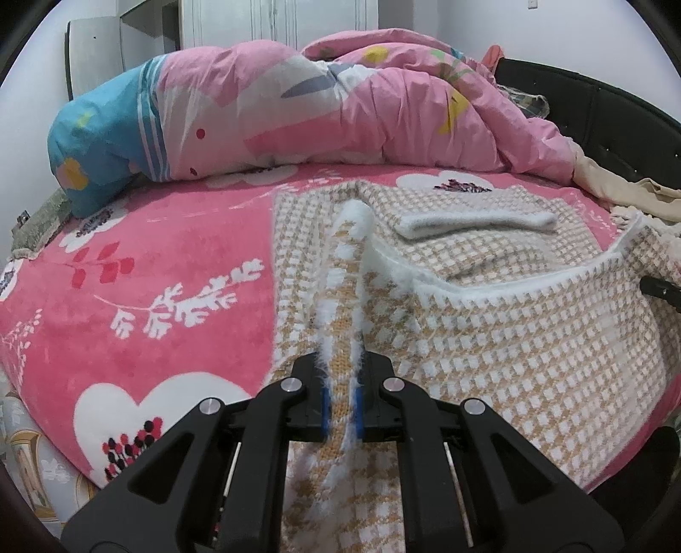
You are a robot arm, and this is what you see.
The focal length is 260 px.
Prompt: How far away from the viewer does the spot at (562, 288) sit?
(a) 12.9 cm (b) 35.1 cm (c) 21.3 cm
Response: a

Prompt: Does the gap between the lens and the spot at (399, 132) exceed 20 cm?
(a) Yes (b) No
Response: a

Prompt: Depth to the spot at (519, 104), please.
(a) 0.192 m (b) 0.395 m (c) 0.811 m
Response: c

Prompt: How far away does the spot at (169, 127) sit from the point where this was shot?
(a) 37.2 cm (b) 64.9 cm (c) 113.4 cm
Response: a

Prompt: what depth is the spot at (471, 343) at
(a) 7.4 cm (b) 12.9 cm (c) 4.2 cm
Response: b

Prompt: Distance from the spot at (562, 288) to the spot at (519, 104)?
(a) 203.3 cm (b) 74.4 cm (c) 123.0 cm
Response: c

